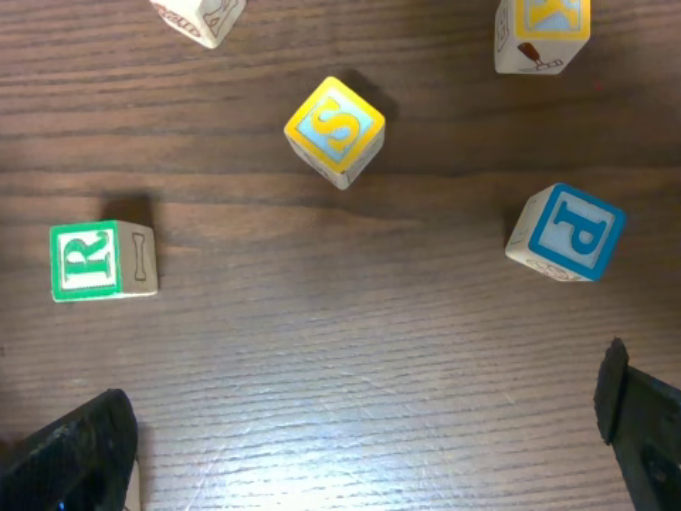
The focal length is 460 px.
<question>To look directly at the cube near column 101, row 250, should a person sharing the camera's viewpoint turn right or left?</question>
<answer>left</answer>
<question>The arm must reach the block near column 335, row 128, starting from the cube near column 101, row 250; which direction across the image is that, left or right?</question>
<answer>right</answer>
